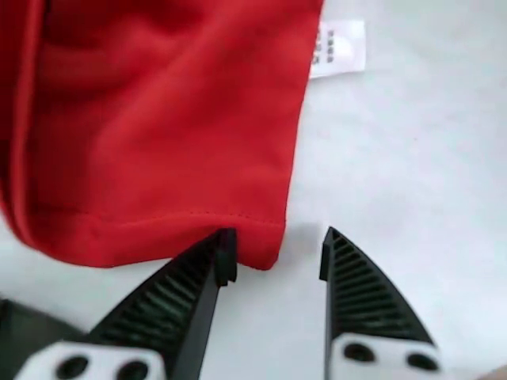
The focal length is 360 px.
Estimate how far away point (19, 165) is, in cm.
11.5
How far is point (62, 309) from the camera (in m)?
0.149
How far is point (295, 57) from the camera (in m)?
0.106
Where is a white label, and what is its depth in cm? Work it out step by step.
Location: (337, 49)
Edges: (314, 49), (366, 49)
Apparent size = 366 − 314 = 52 px
Actual size ≈ 1.5 cm
Distance from the camera = focal length × actual size ÷ apparent size = 360 × 1.5 ÷ 52 = 10.4 cm
